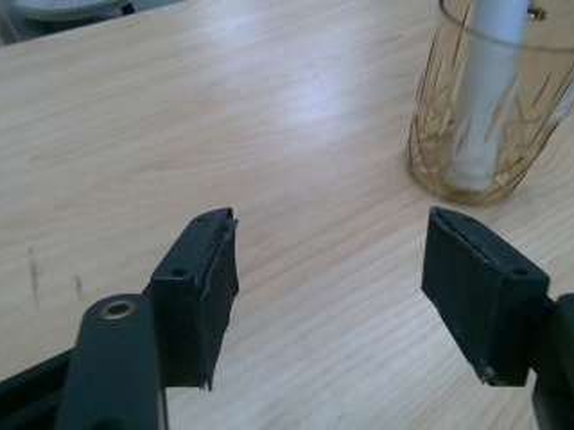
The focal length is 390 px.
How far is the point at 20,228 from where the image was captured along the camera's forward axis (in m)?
0.23

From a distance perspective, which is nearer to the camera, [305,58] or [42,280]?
[42,280]

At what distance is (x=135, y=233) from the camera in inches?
8.89

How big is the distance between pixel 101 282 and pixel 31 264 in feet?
0.14

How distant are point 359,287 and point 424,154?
91mm

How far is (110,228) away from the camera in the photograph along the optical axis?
229mm

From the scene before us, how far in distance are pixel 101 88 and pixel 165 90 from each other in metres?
0.06

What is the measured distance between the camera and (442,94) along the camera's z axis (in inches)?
7.91

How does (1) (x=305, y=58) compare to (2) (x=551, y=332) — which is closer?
(2) (x=551, y=332)

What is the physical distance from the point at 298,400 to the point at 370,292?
63mm

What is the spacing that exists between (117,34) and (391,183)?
0.31m

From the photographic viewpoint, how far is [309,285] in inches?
7.95

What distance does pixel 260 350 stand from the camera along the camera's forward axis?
7.14 inches

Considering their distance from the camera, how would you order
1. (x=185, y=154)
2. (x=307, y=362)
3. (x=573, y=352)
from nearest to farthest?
(x=573, y=352) → (x=307, y=362) → (x=185, y=154)

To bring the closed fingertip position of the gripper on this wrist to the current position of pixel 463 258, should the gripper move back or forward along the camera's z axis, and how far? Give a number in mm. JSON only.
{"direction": "back", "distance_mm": 30}

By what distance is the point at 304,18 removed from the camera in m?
0.39

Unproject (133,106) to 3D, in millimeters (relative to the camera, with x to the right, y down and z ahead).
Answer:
(-119, -85, 304)

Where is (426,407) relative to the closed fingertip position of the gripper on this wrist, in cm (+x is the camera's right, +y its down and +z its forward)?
(4.8, 7.4, 5.0)

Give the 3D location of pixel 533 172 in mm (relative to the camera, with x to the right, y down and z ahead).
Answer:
(159, -27, 248)

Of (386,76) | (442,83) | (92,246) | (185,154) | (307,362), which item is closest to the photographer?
(307,362)

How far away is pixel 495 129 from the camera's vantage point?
0.19 metres

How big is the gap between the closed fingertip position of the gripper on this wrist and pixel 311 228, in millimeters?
112

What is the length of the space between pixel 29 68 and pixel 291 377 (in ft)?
1.14

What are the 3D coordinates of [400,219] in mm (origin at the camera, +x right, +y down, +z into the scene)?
(67, 3, 227)

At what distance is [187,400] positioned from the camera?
0.17 metres

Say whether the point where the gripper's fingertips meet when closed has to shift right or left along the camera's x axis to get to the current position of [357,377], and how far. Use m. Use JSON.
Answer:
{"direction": "right", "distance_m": 0.021}

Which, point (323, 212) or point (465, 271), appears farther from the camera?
point (323, 212)
